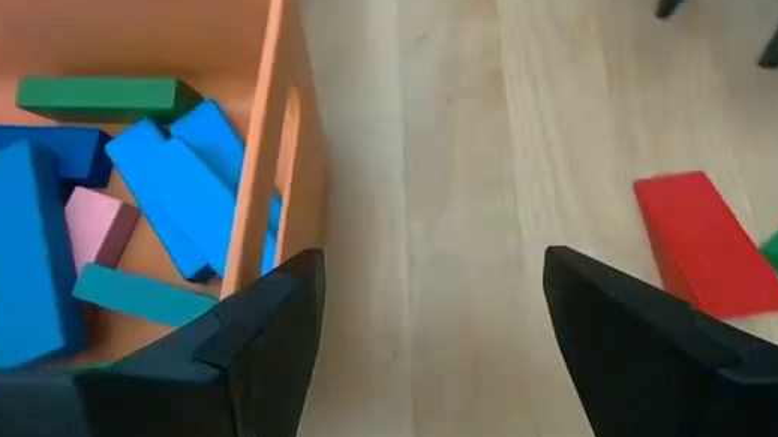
Measuring distance in pixels from the image's bottom edge, which of the green block near (92, 99) or the blue block near (18, 223) is farther?

the green block

Of the two sideways gaps around the green block near (92, 99), is the gap to the left border the smaller one?

yes

